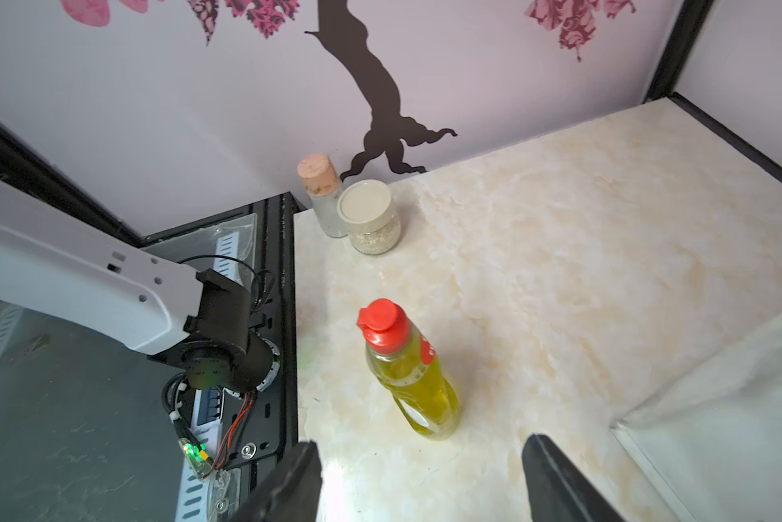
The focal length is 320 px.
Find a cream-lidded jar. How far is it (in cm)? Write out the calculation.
Pixel: (368, 215)
Edges: (344, 225), (395, 209)
Span in pixels = sqrt((395 - 344)^2 + (225 - 209)^2) = 53 px
Actual span: about 7.2 cm
Distance from the camera = focal length * actual span / span in pixels = 320 * 7.2 / 53 = 43.5 cm
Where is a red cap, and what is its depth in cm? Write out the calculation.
Pixel: (384, 326)
Edges: (371, 302), (399, 349)
Span in pixels = sqrt((399 - 371)^2 + (349 - 302)^2) = 55 px
Actual span: about 3.3 cm
Distance from the camera = focal length * actual span / span in pixels = 320 * 3.3 / 55 = 19.2 cm
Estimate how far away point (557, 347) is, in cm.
37.3
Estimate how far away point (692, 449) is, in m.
0.249
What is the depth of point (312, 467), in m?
0.091
